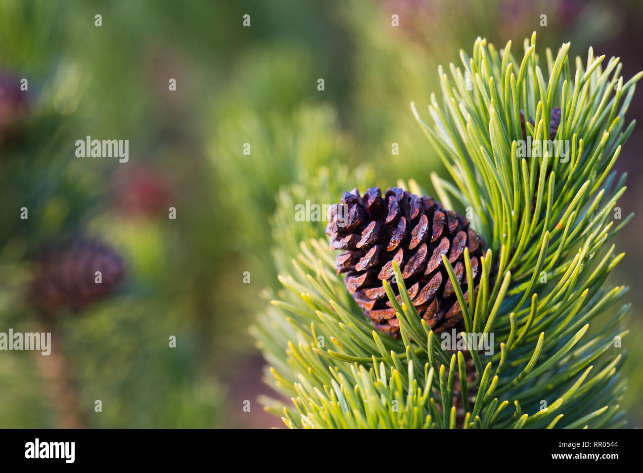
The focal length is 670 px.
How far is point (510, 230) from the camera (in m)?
0.163
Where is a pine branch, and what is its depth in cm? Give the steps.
Position in the image: (516, 267)
Edge pixels: (368, 425), (619, 64)
Apparent span = √((619 − 368)² + (425 − 64)²) = 440 px
Actual span ≈ 10.7 cm
Distance from the camera = focal length × actual span ÷ apparent span = 670 × 10.7 ÷ 440 = 16.3 cm
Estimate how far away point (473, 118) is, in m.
0.163
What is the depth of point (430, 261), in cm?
16.1
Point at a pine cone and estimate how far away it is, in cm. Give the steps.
Position in the image: (407, 247)
Edge pixels: (331, 206), (467, 300)
Apparent span = √((467 − 331)² + (300 − 206)²) = 165 px
Actual span ≈ 4.0 cm
Distance from the camera = focal length × actual span ÷ apparent span = 670 × 4.0 ÷ 165 = 16.2 cm
